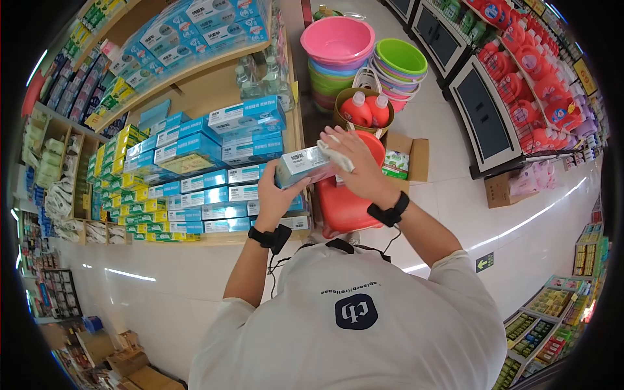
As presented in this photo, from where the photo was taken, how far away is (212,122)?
0.446 metres

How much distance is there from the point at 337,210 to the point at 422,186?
3.897 ft

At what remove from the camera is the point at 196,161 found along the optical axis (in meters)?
0.490

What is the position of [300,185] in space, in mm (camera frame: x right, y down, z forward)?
(-22, -15, 404)

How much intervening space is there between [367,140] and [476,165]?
1.358m

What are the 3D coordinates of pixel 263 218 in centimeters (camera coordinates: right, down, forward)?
(-10.0, 5.2, 40.1)

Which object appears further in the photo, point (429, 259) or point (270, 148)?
point (270, 148)

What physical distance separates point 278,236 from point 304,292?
162 millimetres

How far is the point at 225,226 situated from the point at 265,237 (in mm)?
323

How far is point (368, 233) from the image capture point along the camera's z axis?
1.408 m

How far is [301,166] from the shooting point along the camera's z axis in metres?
0.355

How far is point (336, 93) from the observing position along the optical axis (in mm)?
1146

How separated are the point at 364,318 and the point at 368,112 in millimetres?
995

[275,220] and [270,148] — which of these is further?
[270,148]

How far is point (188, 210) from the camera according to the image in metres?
0.663

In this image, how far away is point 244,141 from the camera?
550 mm

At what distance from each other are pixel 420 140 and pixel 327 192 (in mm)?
810

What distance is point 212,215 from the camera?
663mm

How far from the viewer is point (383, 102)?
0.914 meters

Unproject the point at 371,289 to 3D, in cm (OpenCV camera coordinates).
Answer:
(9.5, 15.3, 28.3)
